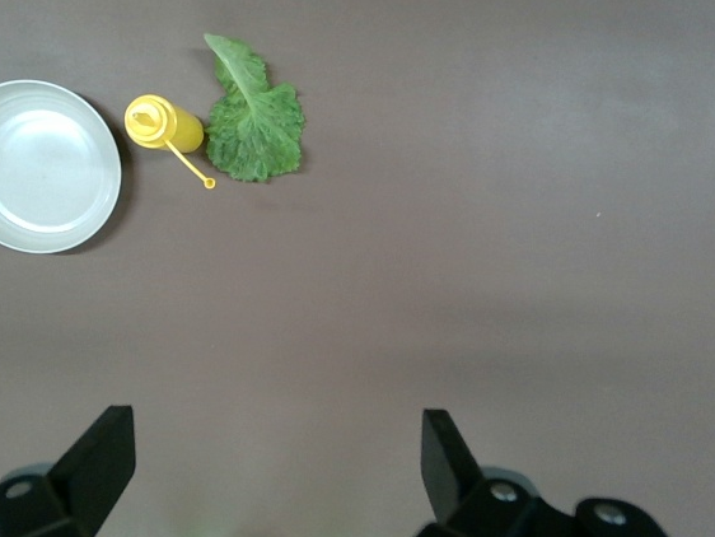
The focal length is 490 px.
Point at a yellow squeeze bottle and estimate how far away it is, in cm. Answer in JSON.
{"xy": [157, 124], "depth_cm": 43.8}
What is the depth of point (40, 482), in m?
0.112
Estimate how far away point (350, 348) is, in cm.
63.2
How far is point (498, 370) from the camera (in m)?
0.641
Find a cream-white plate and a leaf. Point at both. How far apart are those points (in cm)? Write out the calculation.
Cream-white plate: at (33, 155), depth ≈ 58.0 cm
Leaf: at (256, 121), depth ≈ 56.6 cm
Offset in the image plane ≈ 26.9 cm
Depth offset = 58.0 - 56.6 = 1.4 cm
Distance = √(offset in the image plane² + depth offset²) = √(26.9² + 1.4²) = 26.9 cm
